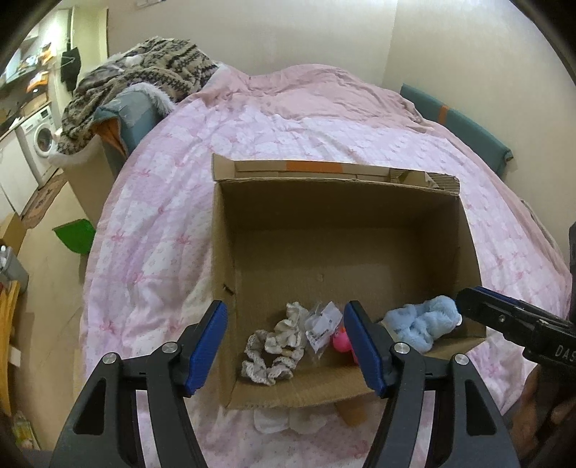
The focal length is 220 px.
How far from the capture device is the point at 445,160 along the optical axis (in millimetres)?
646

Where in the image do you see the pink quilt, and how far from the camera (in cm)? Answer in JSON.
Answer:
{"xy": [288, 137], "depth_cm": 59.9}

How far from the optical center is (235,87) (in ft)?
2.90

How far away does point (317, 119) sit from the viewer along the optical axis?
2.512 ft

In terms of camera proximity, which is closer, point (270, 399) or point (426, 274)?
point (270, 399)

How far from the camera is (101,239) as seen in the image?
9.81 inches

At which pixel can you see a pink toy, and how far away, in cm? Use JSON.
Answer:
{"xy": [340, 340], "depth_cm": 21.9}

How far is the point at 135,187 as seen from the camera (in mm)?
299

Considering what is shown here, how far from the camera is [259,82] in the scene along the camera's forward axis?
106.8cm

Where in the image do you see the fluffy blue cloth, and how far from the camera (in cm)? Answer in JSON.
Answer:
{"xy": [421, 326], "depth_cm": 20.2}

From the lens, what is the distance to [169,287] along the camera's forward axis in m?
0.26

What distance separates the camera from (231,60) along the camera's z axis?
1072 millimetres

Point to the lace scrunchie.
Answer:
[275, 346]

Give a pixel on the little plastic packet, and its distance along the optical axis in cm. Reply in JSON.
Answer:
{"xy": [322, 324], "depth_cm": 22.4}

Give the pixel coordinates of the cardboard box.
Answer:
[223, 252]

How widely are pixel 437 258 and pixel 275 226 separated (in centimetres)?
22.7

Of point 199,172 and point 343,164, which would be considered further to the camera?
point 199,172

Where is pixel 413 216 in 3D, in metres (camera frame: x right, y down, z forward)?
(0.172, -0.038, 0.262)

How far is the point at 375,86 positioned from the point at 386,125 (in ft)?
1.66

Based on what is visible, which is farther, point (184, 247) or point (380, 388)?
point (184, 247)

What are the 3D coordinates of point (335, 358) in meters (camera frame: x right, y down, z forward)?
(0.057, 0.130, 0.226)

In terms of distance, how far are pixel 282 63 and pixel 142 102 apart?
1.29m

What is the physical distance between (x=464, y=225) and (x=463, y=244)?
0.078ft
